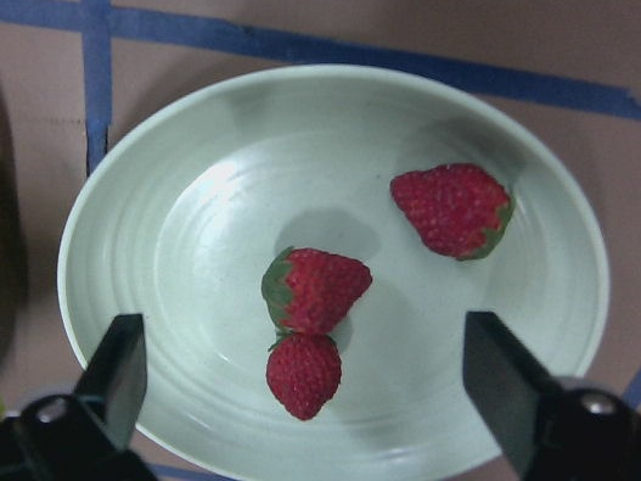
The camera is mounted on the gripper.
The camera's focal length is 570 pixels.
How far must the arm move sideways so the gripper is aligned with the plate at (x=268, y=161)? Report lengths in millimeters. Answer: 11 millimeters to the left.
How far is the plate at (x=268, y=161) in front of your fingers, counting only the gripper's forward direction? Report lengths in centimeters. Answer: 4.5 centimeters.
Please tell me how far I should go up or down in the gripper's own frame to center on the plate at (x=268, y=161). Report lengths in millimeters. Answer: 39 millimeters up.
